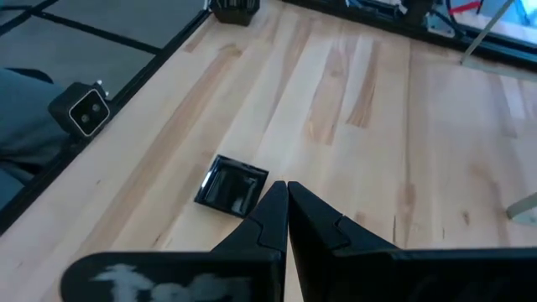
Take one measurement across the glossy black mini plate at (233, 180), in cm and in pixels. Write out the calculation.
Actual size ≈ 5.8 cm
Opposite edges: (222, 210), (240, 162)
Apparent size = √((240 - 222)² + (210 - 162)²) = 51 px
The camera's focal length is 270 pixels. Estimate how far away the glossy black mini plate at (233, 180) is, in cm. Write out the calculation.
Depth = focal length · actual size / apparent size = 270 · 5.8 / 51 = 30.7 cm
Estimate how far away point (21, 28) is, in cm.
172.5
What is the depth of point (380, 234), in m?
0.29
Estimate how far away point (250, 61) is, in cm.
43.8
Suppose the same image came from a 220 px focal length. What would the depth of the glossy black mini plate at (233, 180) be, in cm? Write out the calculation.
Depth = focal length · actual size / apparent size = 220 · 5.8 / 51 = 25.0 cm
